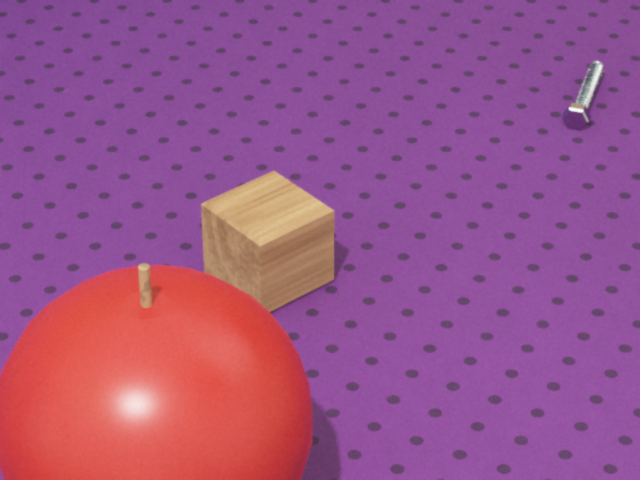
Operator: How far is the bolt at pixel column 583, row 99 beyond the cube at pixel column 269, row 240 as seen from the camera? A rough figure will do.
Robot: 98 mm.
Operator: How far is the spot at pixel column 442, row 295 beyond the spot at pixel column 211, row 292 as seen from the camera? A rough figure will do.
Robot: 106 mm.
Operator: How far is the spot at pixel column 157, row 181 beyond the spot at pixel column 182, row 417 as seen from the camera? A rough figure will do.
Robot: 176 mm.
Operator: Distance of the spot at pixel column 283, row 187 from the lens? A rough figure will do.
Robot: 495 mm.
